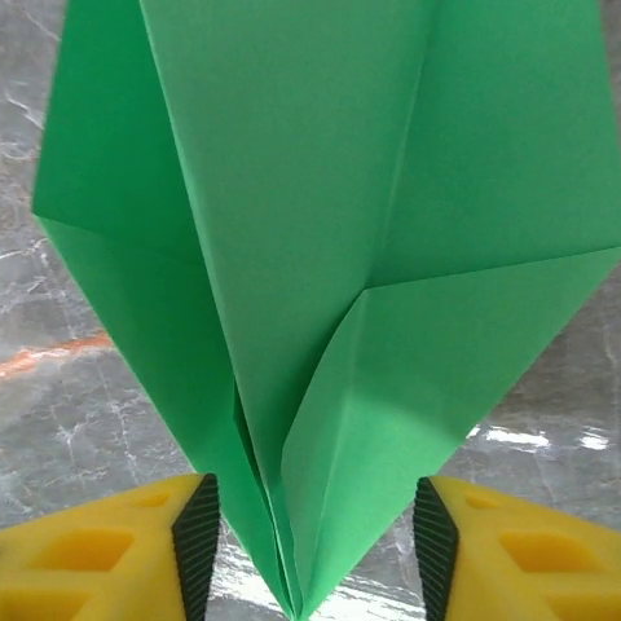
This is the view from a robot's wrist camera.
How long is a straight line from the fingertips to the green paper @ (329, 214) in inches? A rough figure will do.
2 inches
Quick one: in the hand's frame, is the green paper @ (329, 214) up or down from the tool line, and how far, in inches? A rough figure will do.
2 inches up
